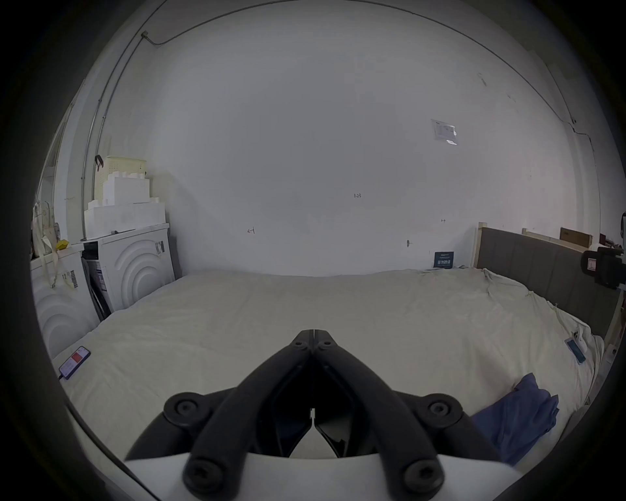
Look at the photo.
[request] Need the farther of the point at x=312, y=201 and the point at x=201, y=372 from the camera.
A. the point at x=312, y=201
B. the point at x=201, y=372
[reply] A. the point at x=312, y=201
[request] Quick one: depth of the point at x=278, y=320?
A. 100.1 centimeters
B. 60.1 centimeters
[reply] B. 60.1 centimeters
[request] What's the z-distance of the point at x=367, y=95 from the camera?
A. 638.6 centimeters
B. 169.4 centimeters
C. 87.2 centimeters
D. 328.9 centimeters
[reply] C. 87.2 centimeters
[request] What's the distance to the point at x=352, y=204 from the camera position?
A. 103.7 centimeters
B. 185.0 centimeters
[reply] A. 103.7 centimeters
